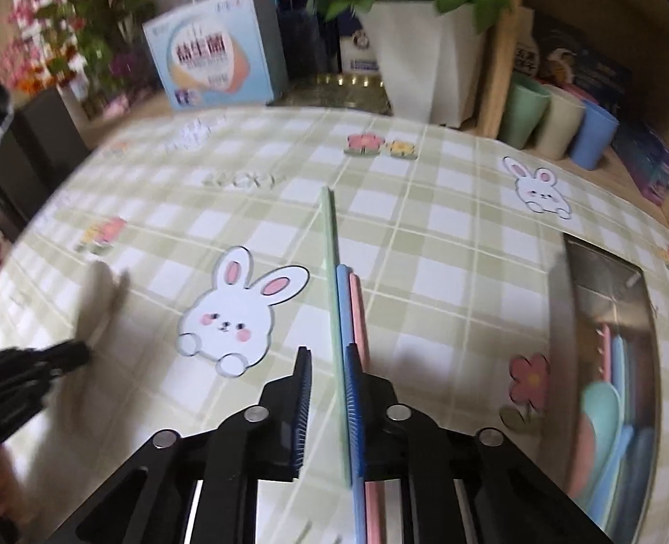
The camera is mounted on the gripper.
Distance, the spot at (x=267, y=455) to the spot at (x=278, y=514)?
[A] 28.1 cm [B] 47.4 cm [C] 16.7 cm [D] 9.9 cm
[D] 9.9 cm

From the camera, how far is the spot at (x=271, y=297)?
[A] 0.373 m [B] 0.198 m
[B] 0.198 m

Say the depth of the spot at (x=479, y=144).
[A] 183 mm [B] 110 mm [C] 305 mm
[C] 305 mm

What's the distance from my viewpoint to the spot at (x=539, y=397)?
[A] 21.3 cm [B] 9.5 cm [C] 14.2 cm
[C] 14.2 cm

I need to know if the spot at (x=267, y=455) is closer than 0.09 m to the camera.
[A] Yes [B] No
[A] Yes

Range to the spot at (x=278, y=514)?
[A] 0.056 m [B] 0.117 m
[B] 0.117 m

